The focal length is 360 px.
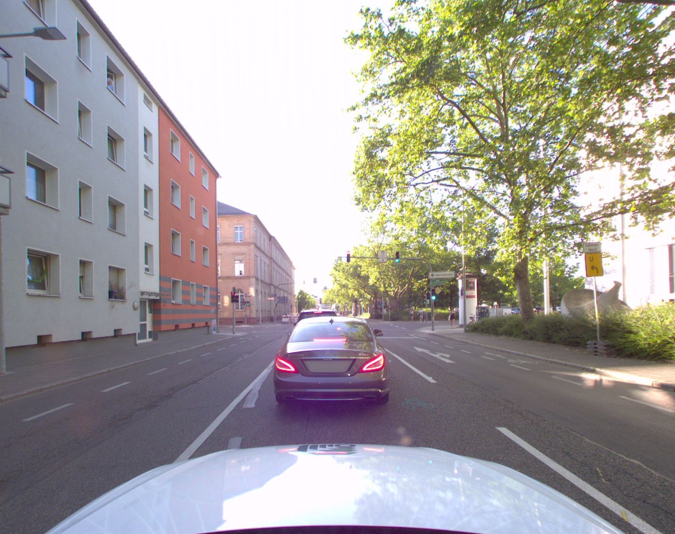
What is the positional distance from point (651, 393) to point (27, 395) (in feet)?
39.9

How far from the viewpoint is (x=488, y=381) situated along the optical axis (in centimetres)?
754

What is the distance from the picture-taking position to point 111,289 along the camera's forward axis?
45.4 feet

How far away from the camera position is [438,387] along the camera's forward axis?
22.7 ft

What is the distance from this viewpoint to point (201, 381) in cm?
795

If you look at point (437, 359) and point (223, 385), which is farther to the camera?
point (437, 359)

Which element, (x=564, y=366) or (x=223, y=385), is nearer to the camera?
(x=223, y=385)

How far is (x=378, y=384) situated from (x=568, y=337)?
11.4 m

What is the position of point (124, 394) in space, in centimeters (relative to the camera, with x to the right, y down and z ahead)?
(-433, 254, 678)

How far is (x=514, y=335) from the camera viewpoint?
1704 cm

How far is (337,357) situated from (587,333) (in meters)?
11.0

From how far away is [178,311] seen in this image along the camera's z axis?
65.5 ft

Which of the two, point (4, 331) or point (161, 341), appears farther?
point (161, 341)

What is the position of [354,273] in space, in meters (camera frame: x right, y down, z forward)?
(2.98, 1.31, 66.33)

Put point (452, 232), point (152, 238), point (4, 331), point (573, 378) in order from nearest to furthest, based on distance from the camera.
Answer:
point (573, 378)
point (4, 331)
point (152, 238)
point (452, 232)

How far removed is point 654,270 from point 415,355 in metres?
22.6

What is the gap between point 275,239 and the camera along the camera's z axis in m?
59.3

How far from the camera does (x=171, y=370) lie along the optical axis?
9468 millimetres

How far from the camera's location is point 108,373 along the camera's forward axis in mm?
9313

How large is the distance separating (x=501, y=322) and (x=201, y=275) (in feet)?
61.5

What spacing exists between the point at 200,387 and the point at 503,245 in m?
15.1

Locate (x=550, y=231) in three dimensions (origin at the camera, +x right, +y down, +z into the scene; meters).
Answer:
(10.10, -1.56, 17.79)

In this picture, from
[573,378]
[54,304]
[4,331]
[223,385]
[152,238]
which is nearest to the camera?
[223,385]
